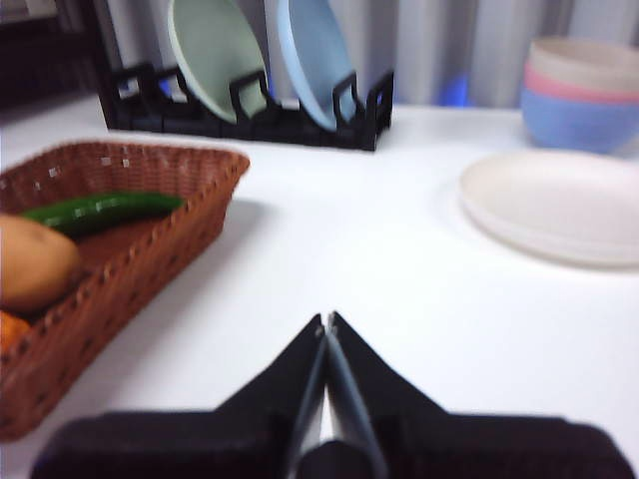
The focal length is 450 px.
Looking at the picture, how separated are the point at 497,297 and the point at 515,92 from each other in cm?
52.1

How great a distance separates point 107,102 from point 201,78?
166 millimetres

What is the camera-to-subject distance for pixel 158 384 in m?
0.255

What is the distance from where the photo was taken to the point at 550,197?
1.442 ft

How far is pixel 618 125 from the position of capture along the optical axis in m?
0.479

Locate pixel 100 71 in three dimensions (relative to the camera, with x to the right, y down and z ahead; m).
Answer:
(-0.427, -0.314, 0.850)

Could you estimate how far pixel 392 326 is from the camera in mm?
293

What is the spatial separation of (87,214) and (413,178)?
1.061 feet

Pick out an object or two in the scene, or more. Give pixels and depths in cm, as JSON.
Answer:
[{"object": "light blue plate", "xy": [315, 55], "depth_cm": 60.4}, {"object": "pale green plate", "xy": [215, 45], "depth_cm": 62.8}, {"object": "black dish rack", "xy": [251, 105], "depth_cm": 65.9}]

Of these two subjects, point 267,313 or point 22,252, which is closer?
point 22,252

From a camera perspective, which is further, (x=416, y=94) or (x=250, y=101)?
(x=416, y=94)

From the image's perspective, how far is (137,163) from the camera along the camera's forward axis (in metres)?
0.416

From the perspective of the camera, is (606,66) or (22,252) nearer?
(22,252)

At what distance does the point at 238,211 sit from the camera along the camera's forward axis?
44.2cm

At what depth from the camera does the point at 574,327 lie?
11.38 inches

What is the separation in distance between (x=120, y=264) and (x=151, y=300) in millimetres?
80

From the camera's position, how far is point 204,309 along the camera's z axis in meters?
0.312

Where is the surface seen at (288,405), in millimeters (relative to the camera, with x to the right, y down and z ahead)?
(-7, 30, 80)
